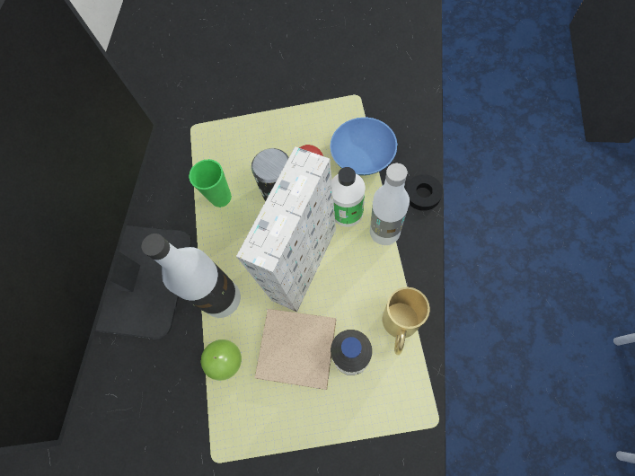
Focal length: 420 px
distance camera the box at (295, 348)
Measure in cm. 74.2 cm
depth of the spot at (391, 155)
Measure in cm. 86.6 cm
Distance of the bottle at (351, 352) from the lens, in cm? 62.2 cm
what's the real distance the spot at (391, 155) to the bottle at (351, 352)
Measure in cm. 42.8 cm
What is the distance between the camera and the spot at (259, 291), in cm? 81.0 cm
I'd like the distance from the camera to the spot at (445, 327). Measure in cm. 158.8 cm
